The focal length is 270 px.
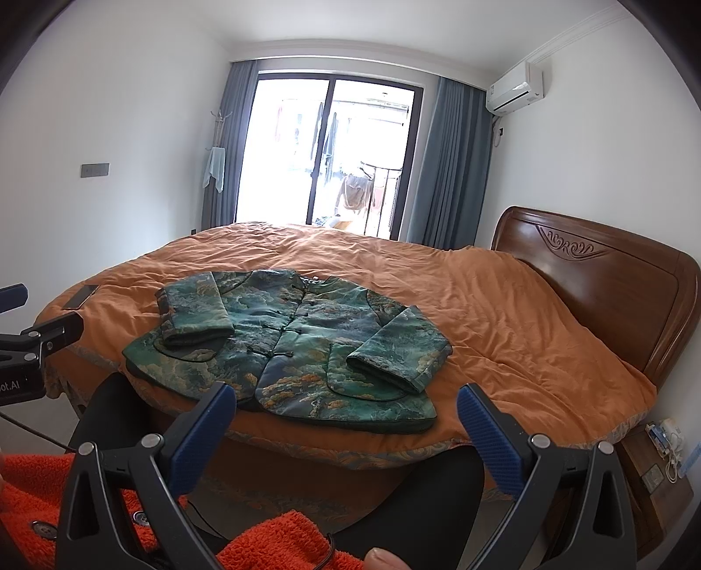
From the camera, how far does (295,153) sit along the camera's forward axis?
8.781 ft

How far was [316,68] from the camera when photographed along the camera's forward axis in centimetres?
208.7

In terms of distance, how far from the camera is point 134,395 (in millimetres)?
359

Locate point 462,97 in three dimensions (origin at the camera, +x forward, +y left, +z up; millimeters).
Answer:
(2021, -1214, 2110)

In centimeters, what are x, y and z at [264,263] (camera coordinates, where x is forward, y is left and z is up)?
(97.3, 30.3, 13.7)

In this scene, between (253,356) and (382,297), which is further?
(382,297)

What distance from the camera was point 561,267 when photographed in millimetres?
1130

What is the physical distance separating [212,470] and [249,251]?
870 mm

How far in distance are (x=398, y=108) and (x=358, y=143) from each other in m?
0.671

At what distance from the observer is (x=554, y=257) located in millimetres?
1197

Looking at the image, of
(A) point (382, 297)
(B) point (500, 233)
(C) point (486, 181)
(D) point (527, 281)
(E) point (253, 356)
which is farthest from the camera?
(C) point (486, 181)

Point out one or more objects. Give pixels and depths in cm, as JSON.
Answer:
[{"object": "bed", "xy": [504, 316], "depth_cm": 88.5}]

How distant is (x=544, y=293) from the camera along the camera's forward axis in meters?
1.037

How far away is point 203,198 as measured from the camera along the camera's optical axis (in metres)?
2.403

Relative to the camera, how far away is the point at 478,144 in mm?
2198

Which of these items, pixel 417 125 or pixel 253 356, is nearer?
pixel 253 356

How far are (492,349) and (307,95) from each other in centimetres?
311.6

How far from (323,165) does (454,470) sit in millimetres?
2999
